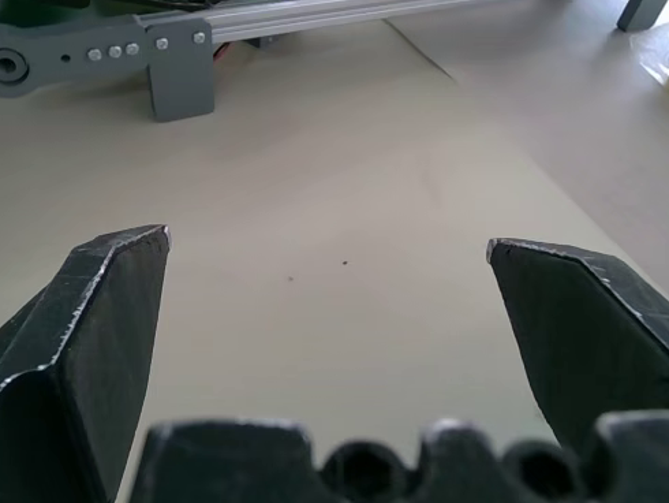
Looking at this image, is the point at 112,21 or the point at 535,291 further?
the point at 112,21

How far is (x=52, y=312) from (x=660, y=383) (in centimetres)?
7.1

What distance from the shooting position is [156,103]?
323mm

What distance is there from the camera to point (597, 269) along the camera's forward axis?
0.252ft

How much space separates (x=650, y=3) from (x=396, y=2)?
0.29 m

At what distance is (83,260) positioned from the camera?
0.07 meters

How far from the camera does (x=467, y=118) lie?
38.9cm

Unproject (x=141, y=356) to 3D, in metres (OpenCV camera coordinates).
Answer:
(-0.030, 0.016, 0.084)

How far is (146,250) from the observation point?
88 millimetres

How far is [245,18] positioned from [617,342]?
0.31 metres

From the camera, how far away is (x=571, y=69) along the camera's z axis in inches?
18.16

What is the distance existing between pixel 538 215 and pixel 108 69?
263mm

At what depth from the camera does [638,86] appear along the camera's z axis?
0.45 m

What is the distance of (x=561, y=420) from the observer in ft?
0.27

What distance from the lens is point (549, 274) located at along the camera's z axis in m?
0.09

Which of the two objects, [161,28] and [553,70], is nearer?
[161,28]

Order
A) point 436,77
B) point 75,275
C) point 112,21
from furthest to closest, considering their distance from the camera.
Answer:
1. point 436,77
2. point 112,21
3. point 75,275

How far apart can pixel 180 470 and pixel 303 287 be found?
216mm

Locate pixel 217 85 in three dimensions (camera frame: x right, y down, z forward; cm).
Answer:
(-8.3, -11.8, 37.4)

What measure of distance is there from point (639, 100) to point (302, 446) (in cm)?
47.8

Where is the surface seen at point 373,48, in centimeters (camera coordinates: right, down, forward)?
(3.2, -16.8, 44.3)

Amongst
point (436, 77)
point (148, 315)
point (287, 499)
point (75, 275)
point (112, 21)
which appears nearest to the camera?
point (287, 499)
